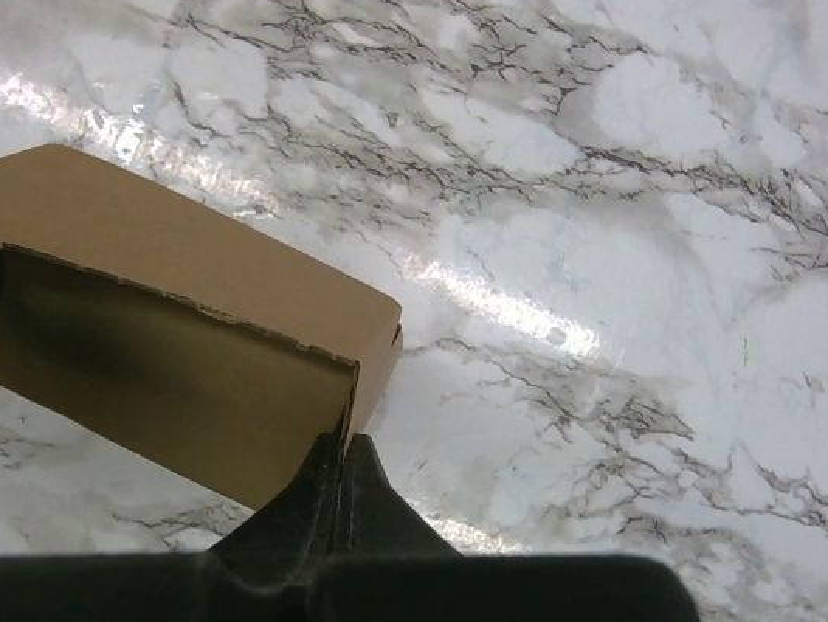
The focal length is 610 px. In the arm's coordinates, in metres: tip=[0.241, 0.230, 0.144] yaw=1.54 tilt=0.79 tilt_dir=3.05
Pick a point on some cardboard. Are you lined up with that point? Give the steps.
Cardboard: pixel (202, 343)
Going straight down, the gripper lands at: (337, 390)
Error right in the picture ~ -0.038 m
Error up in the picture ~ 0.025 m
Picture right, in the arm's axes = (cos(yaw), sin(yaw)) = (cos(1.54), sin(1.54)) = (0.031, 1.000)
Picture up, in the arm's axes = (-sin(yaw), cos(yaw)) = (-1.000, 0.031)
Move = error right * picture right + error up * picture up = -0.038 * (0.031, 1.000) + 0.025 * (-1.000, 0.031) = (-0.026, -0.037) m
New position = tip + move = (0.241, 0.230) + (-0.026, -0.037) = (0.215, 0.193) m
Distance to move = sqrt((-0.026)**2 + (-0.037)**2) = 0.045 m
Lined up (within 0.02 m)? 0.045 >= 0.02, so no
